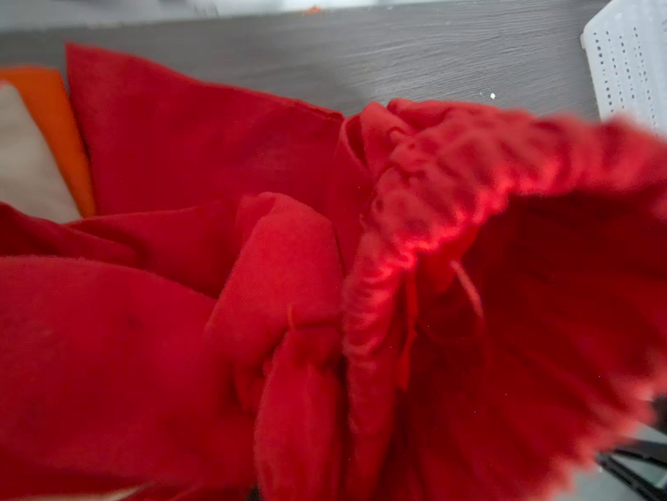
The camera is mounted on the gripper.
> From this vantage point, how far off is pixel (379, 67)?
about 30.2 centimeters
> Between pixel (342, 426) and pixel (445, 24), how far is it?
about 41.0 centimeters
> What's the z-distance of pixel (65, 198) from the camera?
about 16.1 centimeters
